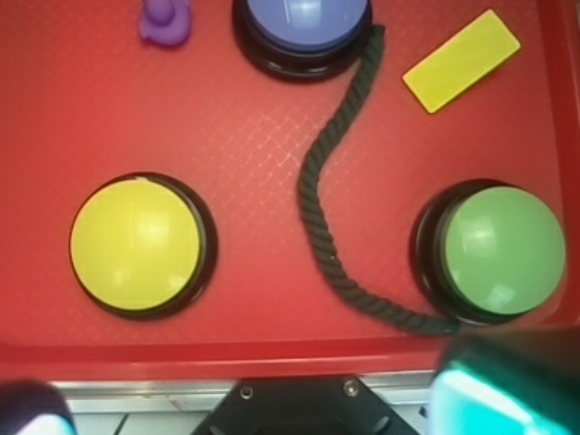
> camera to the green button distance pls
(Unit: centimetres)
26.4 cm
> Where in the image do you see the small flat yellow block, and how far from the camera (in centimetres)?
[460, 60], 30.7 cm
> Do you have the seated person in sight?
No
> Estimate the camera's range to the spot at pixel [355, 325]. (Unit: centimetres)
29.4 cm
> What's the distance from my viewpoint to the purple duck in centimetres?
29.5 cm
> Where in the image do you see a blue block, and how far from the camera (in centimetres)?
No blue block in this image
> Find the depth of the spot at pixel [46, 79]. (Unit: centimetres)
29.7 cm
